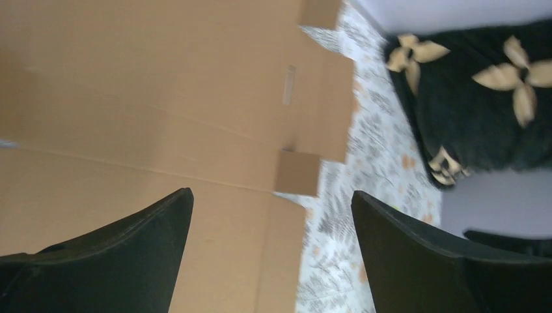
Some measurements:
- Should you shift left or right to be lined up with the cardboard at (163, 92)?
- Left, I think.
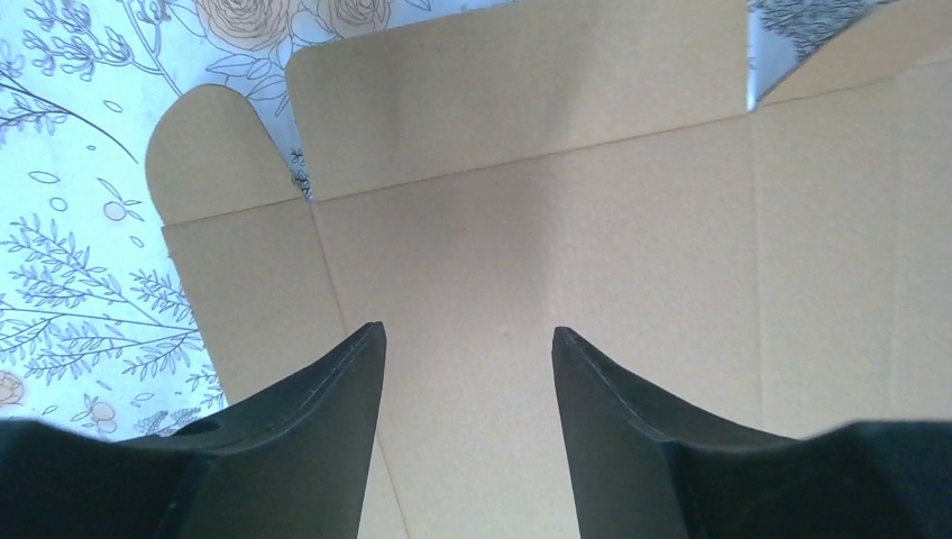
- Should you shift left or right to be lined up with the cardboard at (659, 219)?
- Right, I think.
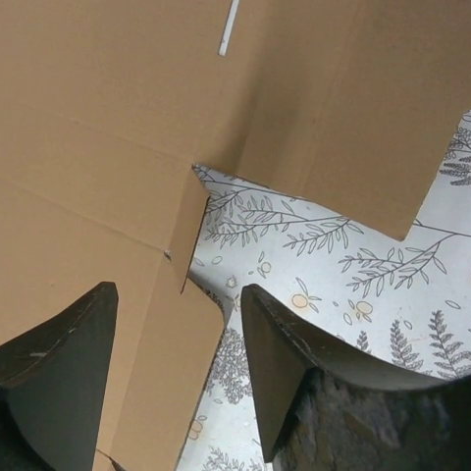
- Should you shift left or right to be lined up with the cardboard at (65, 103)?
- Left, I think.
